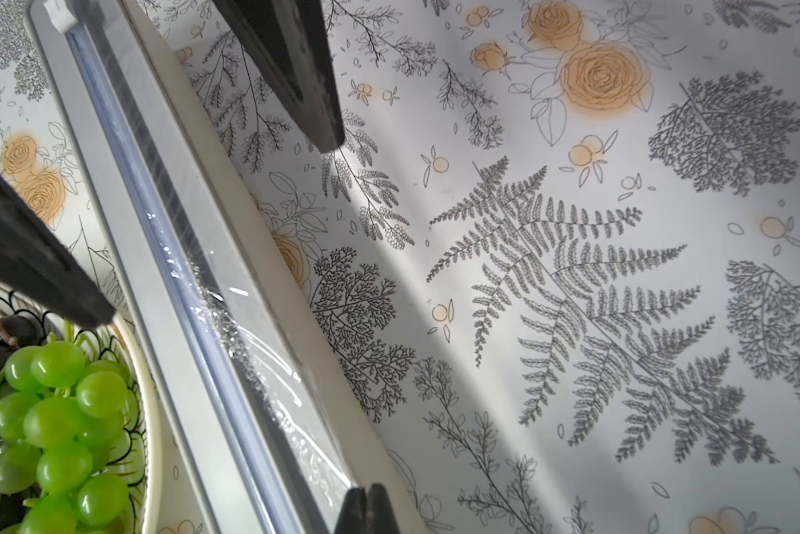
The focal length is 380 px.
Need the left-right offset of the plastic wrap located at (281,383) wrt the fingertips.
left 28mm

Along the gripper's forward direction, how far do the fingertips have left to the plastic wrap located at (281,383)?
41mm

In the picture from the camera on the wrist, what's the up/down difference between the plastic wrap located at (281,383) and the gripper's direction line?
up 3mm

